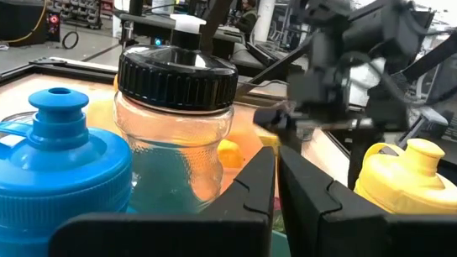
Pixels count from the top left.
What's the depth of the black lid @ (x=171, y=77) in this frame (inches)? Round it. I'd say 5 inches.
